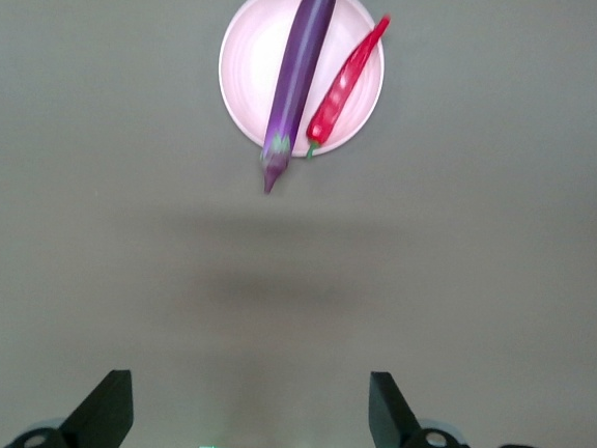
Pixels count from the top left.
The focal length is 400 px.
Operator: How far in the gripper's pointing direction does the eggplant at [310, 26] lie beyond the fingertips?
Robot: 12.0 inches
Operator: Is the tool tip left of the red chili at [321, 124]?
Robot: yes
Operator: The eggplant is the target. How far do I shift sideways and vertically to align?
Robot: 1.8 inches to the right, 10.3 inches up
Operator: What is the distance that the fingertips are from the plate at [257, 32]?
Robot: 17.6 inches
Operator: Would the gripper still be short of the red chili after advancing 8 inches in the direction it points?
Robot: yes
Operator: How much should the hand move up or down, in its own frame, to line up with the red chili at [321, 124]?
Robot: 6.3 inches up
